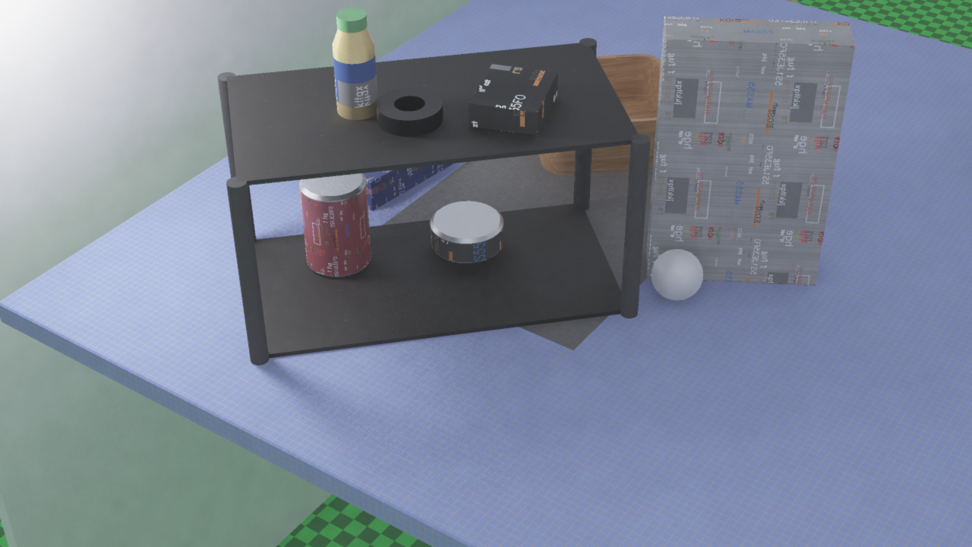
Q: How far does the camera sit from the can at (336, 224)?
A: 1.55 m or so.
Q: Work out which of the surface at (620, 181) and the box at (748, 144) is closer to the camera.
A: The box at (748, 144) is nearer.
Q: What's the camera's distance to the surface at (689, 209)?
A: Maybe 1.54 m.
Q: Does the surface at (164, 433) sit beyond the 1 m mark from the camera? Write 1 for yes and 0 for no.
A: 1
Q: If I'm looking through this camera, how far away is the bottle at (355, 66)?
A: The bottle at (355, 66) sits about 1.42 m away.
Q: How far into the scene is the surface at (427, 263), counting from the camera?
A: Its depth is about 1.62 m.
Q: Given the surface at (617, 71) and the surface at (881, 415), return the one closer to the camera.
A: It's the surface at (881, 415).
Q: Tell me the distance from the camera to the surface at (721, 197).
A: I'd estimate 1.53 m.
